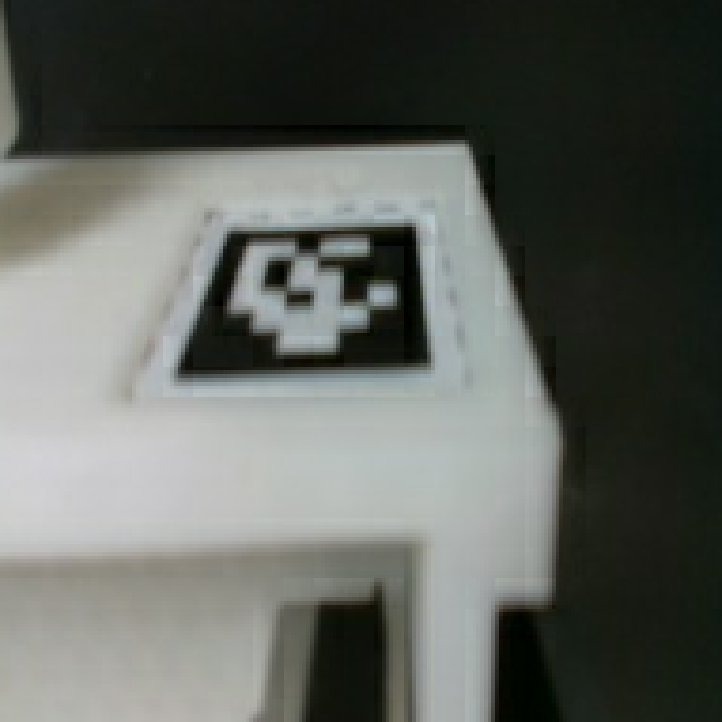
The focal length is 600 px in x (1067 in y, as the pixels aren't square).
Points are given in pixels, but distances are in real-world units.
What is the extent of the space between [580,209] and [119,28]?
99 mm

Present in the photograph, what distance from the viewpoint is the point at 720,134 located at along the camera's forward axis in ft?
0.411

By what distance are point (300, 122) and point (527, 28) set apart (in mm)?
48

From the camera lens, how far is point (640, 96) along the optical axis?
0.405ft

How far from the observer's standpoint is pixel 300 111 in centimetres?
12.5

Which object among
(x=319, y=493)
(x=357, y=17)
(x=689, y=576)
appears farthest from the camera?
(x=689, y=576)

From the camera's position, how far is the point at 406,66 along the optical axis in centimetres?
12.2

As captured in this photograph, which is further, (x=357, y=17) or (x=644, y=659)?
(x=644, y=659)

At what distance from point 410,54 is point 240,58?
0.035m

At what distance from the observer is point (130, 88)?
12.4 cm

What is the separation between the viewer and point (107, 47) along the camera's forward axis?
122 millimetres

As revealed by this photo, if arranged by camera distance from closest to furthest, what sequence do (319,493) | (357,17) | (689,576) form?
(319,493), (357,17), (689,576)

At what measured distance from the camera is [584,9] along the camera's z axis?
0.119 m

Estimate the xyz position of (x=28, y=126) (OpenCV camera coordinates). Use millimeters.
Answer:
(-69, -28, 127)

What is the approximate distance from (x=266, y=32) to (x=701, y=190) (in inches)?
3.76

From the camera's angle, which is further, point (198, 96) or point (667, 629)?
point (667, 629)

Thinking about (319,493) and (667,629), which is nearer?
(319,493)

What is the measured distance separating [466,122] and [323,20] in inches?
1.27

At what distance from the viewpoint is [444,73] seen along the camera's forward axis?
0.122m

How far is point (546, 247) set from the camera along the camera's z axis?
0.433ft

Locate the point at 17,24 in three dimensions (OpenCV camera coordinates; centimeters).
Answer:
(-6.9, -3.8, 12.1)

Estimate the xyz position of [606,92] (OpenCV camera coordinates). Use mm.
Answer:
(52, -32, 123)
